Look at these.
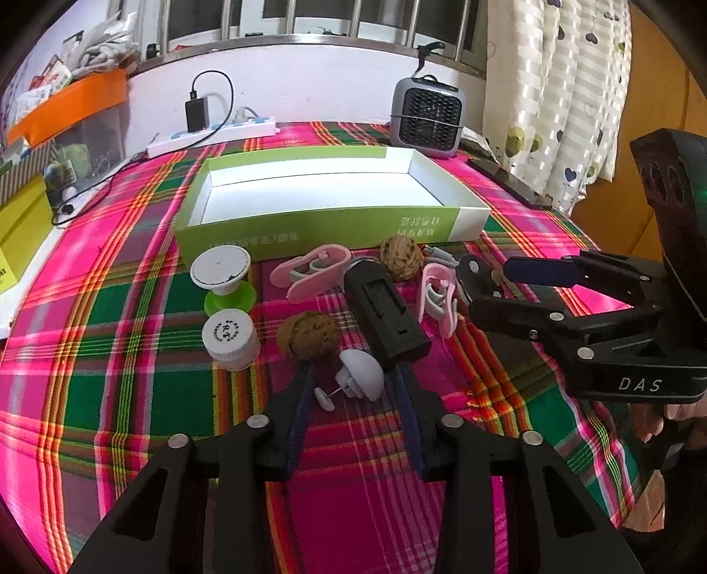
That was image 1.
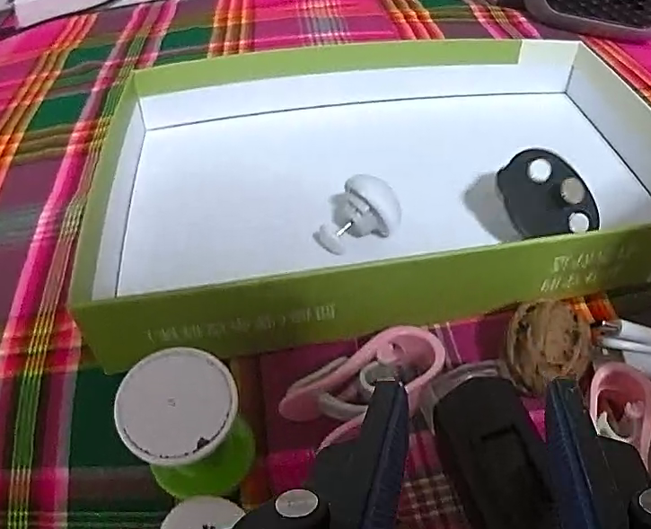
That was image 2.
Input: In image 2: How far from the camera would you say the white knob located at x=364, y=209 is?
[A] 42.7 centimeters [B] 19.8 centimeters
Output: B
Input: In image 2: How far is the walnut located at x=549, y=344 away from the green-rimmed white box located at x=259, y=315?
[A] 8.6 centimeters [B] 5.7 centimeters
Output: A
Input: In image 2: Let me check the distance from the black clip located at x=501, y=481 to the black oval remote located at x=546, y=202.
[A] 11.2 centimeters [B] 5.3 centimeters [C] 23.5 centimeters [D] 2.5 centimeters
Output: A
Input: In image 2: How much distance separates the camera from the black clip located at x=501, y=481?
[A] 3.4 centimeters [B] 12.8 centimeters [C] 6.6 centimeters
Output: B
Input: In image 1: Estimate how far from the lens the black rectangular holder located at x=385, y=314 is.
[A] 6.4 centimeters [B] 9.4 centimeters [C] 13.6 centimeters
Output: C
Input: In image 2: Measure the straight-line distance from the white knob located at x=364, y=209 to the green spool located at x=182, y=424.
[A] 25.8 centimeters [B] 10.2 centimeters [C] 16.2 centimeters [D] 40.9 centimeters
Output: B
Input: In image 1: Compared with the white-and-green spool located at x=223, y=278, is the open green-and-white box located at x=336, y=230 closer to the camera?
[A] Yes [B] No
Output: B
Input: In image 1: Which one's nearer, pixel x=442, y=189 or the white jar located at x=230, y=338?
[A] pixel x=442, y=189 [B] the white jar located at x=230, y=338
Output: B
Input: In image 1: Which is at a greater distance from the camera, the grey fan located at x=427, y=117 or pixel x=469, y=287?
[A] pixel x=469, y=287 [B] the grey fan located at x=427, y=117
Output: B
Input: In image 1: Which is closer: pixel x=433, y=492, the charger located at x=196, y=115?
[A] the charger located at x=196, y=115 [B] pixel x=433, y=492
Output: B
